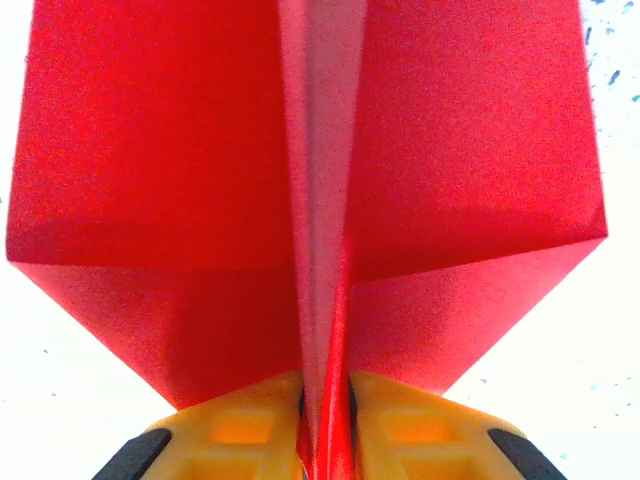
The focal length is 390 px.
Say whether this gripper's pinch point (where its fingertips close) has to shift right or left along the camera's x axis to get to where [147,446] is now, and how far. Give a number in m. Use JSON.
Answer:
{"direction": "left", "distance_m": 0.028}

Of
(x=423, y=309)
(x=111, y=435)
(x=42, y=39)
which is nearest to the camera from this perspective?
(x=42, y=39)

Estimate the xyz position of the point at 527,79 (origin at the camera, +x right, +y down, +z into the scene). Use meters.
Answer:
(0.041, -0.033, 0.077)

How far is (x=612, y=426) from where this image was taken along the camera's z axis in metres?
0.124

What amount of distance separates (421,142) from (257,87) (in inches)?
1.34

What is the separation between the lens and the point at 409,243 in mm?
85

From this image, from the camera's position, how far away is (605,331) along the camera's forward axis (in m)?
0.107

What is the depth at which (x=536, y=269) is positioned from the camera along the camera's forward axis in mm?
92

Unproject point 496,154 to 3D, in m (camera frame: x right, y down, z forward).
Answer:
(0.037, -0.019, 0.081)

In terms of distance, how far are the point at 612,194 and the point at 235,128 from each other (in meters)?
0.086

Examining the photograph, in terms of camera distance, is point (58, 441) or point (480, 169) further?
point (58, 441)

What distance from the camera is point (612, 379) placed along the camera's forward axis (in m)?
0.115

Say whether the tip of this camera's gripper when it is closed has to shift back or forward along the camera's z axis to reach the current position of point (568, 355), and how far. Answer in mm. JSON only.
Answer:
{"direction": "forward", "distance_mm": 17}

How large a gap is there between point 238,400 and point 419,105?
0.219 ft

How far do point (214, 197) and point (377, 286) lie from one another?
40 mm

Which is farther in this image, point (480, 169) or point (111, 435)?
point (111, 435)

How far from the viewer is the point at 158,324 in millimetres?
93

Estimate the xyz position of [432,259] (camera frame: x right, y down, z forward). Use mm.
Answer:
(25, 3, 87)

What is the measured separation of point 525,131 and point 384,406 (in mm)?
62

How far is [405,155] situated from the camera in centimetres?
8.0

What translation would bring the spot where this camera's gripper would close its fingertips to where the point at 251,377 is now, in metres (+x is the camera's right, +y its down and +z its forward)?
(-0.020, 0.000, 0.009)

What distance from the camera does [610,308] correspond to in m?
0.104

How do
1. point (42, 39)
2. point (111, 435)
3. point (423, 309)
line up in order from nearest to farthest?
point (42, 39) → point (423, 309) → point (111, 435)

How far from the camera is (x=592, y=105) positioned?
0.262 feet

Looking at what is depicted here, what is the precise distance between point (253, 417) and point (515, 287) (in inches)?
2.63

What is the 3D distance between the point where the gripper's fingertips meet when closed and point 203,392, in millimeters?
35

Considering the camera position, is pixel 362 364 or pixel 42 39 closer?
pixel 42 39
